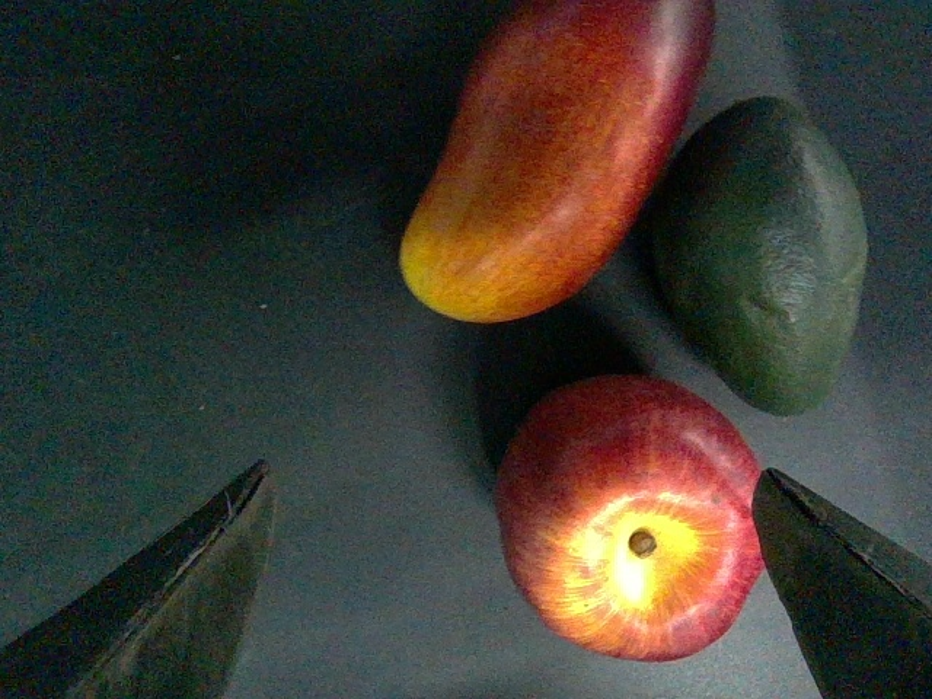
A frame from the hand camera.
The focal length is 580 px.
Is the apple near (626,484) to the gripper's left or to its right?
Answer:
Right, as far as I can tell.
From the fingertips, how far forward (along the gripper axis) is the apple near (626,484)?
Answer:
Something like 0.030 m.
